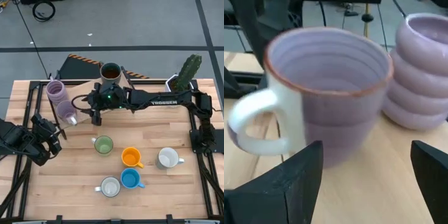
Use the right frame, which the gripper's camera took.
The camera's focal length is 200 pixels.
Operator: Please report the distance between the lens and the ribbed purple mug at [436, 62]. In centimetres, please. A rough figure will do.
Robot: Approximately 17 centimetres.
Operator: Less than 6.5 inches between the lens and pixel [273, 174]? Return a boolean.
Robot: True
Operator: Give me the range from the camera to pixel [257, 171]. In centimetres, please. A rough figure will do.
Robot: Approximately 34 centimetres.
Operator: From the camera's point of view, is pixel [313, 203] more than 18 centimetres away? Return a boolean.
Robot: False
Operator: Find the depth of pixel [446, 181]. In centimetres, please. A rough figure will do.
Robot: 7 centimetres.
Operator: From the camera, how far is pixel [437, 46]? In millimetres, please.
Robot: I'd estimate 164 millimetres.
